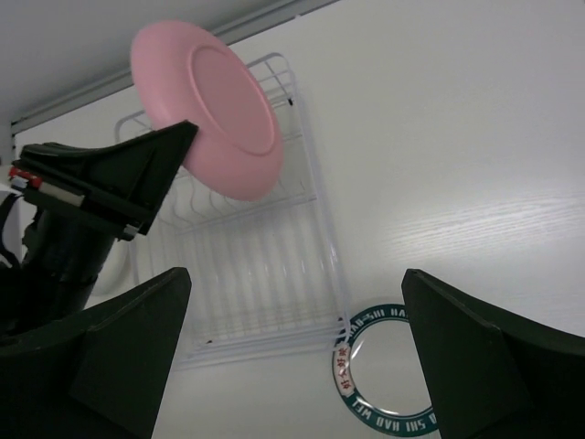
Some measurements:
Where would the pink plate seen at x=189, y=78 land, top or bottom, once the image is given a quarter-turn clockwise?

top

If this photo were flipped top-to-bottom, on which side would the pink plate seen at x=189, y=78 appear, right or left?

left

